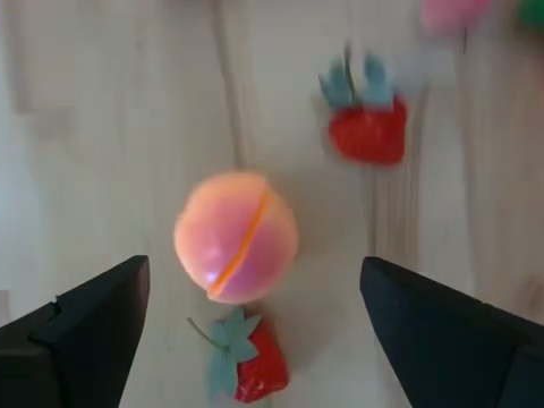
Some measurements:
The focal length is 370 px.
From the jaws, how far left or right is the pink-orange round fruit at [236, 230] in cm?
left: 0.5 cm
How far must you still advance to be level with the pink-orange round fruit at [236, 230]?
Options: 0.7 cm | 0.3 cm | 3.3 cm | 1.5 cm
3.3 cm
